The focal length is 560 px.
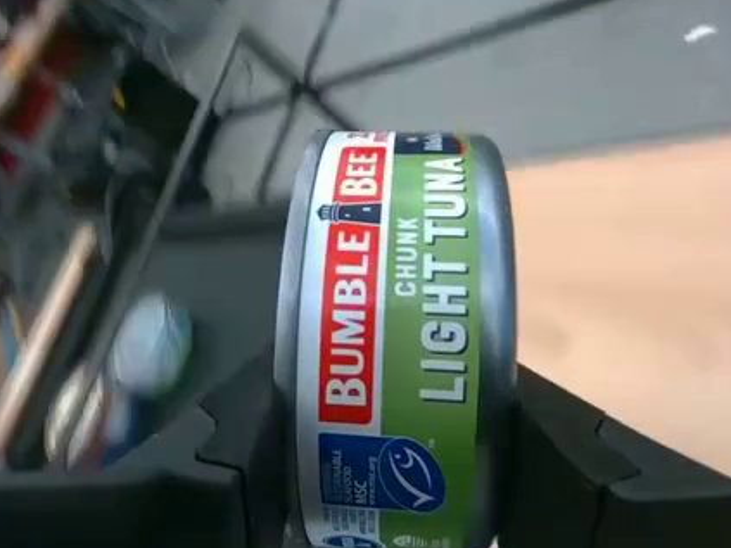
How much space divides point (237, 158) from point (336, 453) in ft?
7.77

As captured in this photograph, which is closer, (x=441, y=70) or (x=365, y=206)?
(x=365, y=206)

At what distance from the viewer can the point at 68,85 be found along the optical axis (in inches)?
117.80

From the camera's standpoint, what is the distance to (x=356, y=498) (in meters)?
0.09

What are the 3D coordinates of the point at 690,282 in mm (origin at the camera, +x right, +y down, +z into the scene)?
(126, 3, 224)

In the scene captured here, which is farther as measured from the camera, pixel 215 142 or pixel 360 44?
pixel 215 142

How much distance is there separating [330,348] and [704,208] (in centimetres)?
21.0

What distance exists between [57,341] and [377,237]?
27.35 inches

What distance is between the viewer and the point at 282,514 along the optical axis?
8.3cm

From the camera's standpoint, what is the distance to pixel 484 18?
5.781 ft

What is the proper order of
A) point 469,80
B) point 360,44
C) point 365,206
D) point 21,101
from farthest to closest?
point 21,101 → point 360,44 → point 469,80 → point 365,206

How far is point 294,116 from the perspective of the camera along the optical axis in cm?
217.9

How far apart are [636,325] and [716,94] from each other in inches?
47.49

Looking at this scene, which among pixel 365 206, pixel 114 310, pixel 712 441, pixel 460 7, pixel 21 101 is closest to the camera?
pixel 365 206

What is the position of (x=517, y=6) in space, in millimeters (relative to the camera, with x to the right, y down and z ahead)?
(456, -809, 1693)

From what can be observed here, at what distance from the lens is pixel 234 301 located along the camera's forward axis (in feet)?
1.63

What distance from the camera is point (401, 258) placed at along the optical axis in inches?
3.30

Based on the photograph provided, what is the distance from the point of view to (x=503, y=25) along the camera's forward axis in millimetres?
1699

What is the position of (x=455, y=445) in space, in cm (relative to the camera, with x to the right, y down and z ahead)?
(1.3, 2.4, 8.0)

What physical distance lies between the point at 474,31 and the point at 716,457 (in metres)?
1.80

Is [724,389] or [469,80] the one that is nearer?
[724,389]

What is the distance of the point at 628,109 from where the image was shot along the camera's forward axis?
1309 mm

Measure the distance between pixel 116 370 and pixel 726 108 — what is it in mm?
1236
